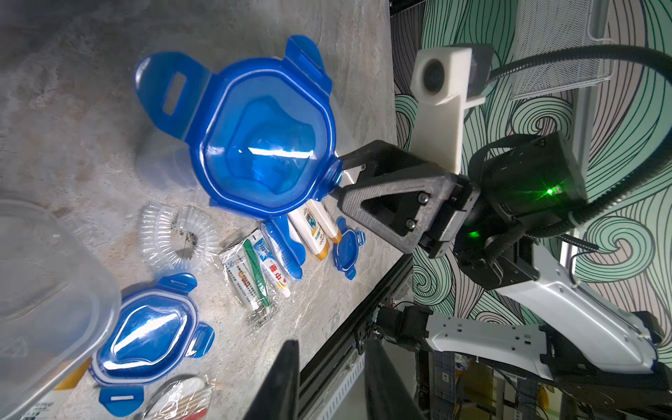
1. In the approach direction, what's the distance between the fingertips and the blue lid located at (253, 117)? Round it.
7 cm or so.
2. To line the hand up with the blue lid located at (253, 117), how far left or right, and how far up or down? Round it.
Roughly 4 cm to the left and 7 cm up.
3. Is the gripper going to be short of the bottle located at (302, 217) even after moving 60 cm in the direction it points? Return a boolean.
false
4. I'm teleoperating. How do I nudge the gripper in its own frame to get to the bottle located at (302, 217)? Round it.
Measured from the fingertips in the gripper's frame, the bottle located at (302, 217) lies 4 cm to the left, 8 cm down and 26 cm forward.
